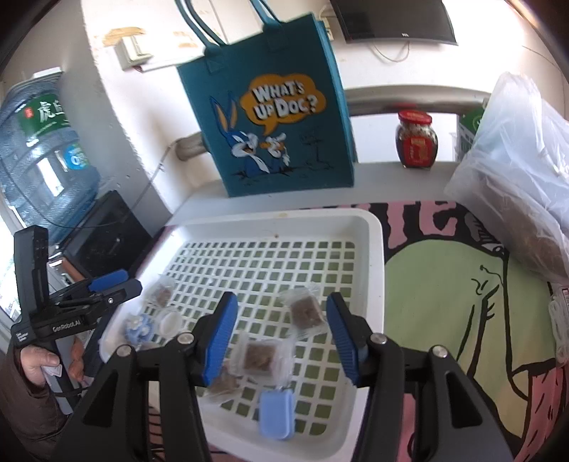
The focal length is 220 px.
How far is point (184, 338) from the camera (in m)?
0.075
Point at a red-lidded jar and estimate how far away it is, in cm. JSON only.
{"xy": [418, 141], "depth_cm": 29.2}
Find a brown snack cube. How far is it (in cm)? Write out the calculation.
Position in the image: (305, 310)
Edge pixels: (291, 317), (319, 309)
Apparent span = √((319 - 291)² + (317 - 309)²) = 29 px
Actual span ≈ 2.4 cm
Depth = focal length × actual span / apparent span = 220 × 2.4 / 29 = 18.2 cm
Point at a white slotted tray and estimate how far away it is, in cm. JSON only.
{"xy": [253, 255], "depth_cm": 26.8}
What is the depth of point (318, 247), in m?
0.247
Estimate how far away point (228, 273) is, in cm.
26.0
